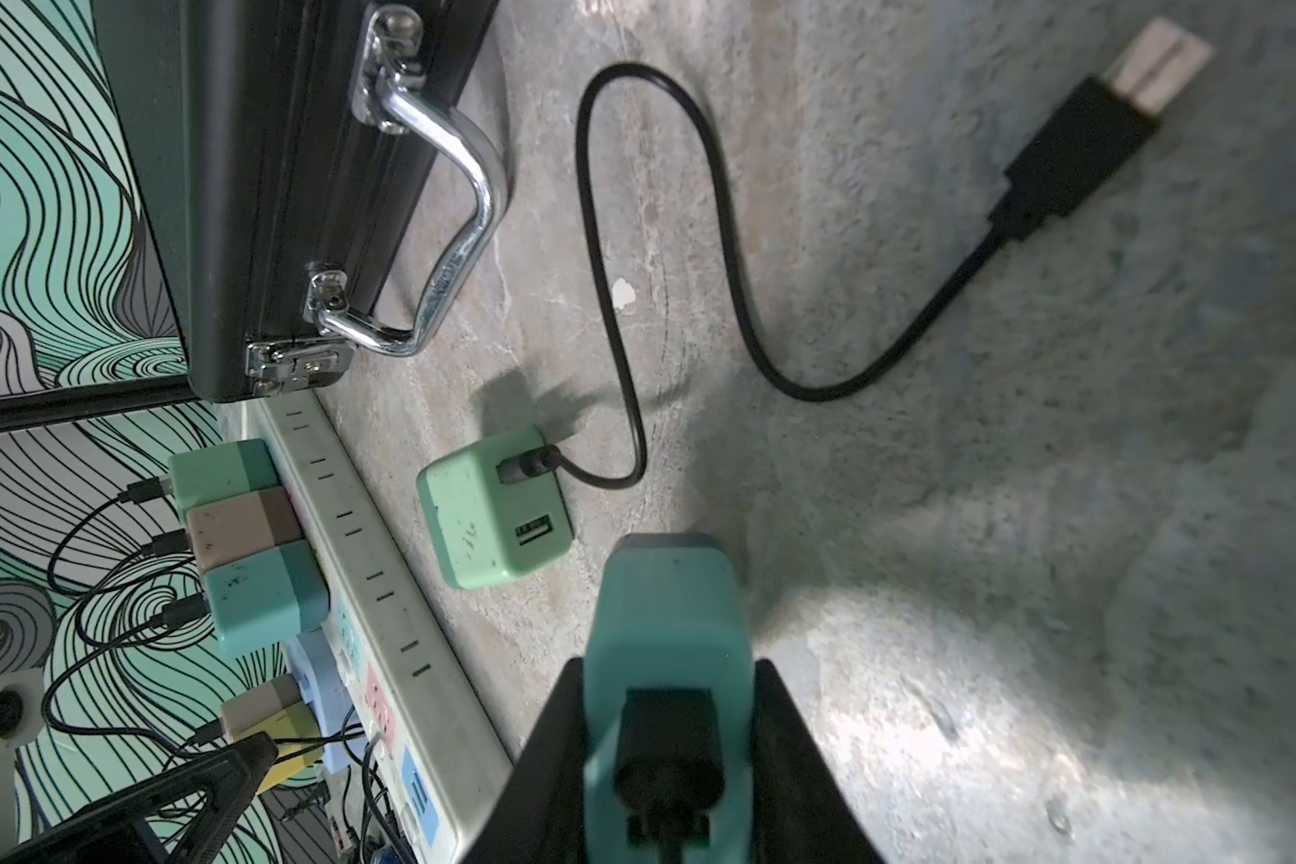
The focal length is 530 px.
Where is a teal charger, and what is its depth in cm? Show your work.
Pixel: (267, 593)
Edges: (251, 556), (281, 639)
Span in pixels = √((281 − 251)² + (639 − 556)²) = 88 px
Actual span ≈ 4.5 cm
Depth = focal length × actual span / span in pixels = 530 × 4.5 / 88 = 27.1 cm
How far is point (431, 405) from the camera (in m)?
0.226
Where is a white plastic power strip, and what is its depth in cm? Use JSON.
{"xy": [443, 761], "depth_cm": 22.1}
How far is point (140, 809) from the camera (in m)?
0.240
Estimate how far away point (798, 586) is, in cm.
11.5
